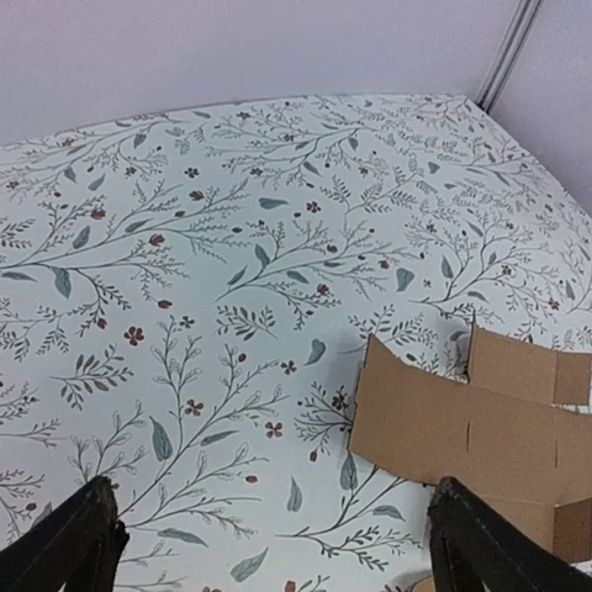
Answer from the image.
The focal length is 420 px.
In the image, should the paper box located at <540, 461> move up or down to reach the flowered table cover located at <141, 301>?
A. down
B. up
Answer: B
Pretend the robot grabs the flowered table cover located at <141, 301> and brings it to the paper box located at <540, 461>. Does the gripper carry it left or right in the frame?
A. left
B. right
Answer: B
Quick check: if the gripper pushes 19 centimeters straight ahead, do the fingertips stop short of the flowered table cover located at <141, 301>?
A. Yes
B. No
Answer: A
